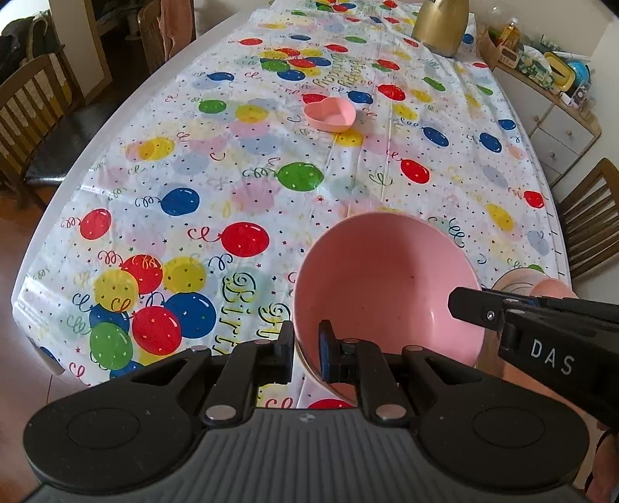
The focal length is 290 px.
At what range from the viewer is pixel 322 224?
0.982 ft

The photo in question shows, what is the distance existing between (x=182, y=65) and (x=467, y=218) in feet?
1.83

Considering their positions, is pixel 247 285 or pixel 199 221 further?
pixel 199 221

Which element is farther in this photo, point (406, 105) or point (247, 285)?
point (406, 105)

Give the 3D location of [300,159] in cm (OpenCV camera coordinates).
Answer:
(-0.6, -11.9, 33.8)

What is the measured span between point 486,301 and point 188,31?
1381mm

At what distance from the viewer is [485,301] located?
0.14 metres

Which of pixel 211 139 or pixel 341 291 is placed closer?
pixel 341 291

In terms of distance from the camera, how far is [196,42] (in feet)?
1.59

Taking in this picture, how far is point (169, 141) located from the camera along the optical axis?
1.101 ft

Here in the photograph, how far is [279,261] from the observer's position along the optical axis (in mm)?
277

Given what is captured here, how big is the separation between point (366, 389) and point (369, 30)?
2.653 ft

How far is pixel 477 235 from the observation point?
0.32 m

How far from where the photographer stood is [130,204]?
0.29m

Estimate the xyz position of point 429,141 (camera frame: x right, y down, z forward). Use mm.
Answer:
(187, -177, 388)

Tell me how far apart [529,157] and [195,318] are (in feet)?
2.02

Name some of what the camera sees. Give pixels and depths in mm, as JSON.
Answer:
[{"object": "heart-shaped pink dish", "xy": [330, 113], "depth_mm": 383}, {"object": "pink bowl", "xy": [383, 290], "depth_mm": 184}]

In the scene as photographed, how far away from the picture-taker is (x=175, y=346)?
23.1 cm
